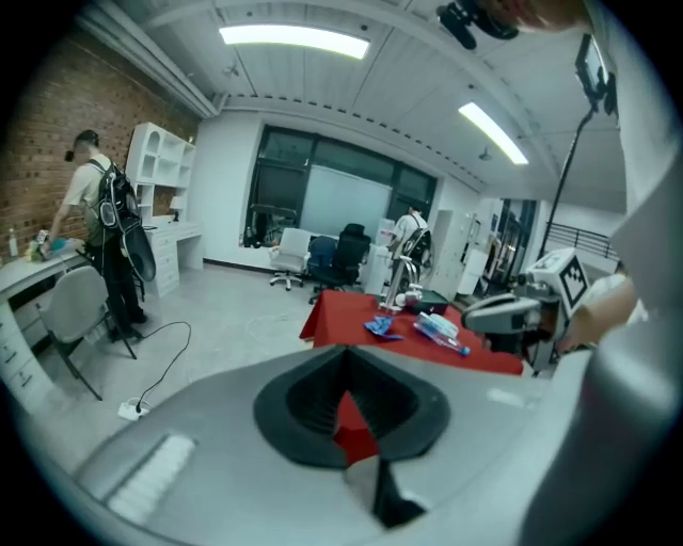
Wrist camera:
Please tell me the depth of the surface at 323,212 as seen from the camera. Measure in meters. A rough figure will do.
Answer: 2.8
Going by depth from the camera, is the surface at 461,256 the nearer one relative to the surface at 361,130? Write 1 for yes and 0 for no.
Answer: 0
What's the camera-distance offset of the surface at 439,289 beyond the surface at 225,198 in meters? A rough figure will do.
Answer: 1.0
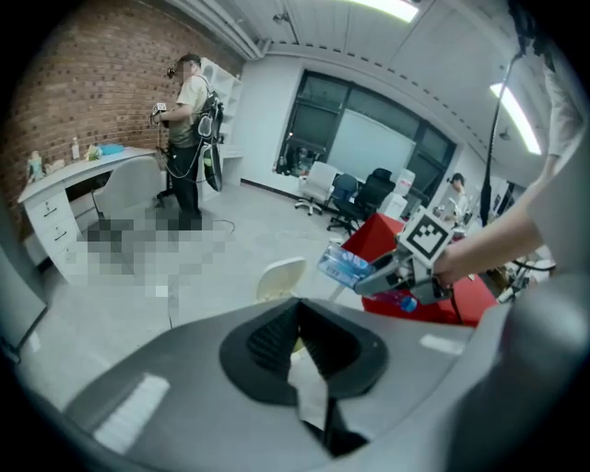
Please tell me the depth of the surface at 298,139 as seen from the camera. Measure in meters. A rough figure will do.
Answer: 2.5
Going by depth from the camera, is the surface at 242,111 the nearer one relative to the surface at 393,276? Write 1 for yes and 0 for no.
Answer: 0
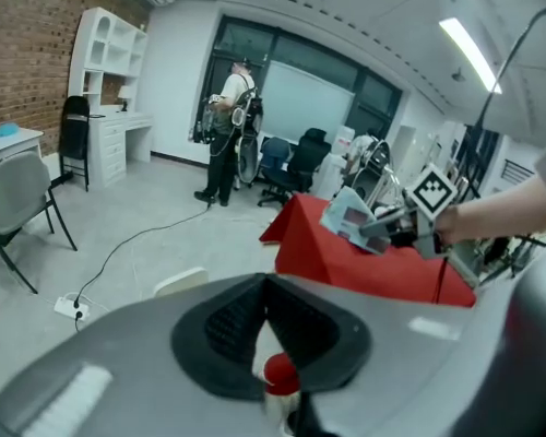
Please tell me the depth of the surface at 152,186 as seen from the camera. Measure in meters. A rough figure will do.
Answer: 1.6
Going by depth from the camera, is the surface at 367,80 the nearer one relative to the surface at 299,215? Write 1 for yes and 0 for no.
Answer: 0
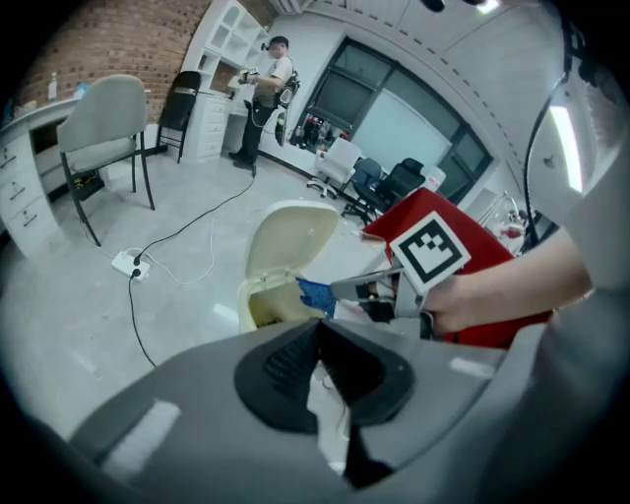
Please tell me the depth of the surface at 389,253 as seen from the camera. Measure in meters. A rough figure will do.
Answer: 0.5
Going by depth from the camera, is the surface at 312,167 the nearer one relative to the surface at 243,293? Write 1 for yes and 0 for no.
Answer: 0
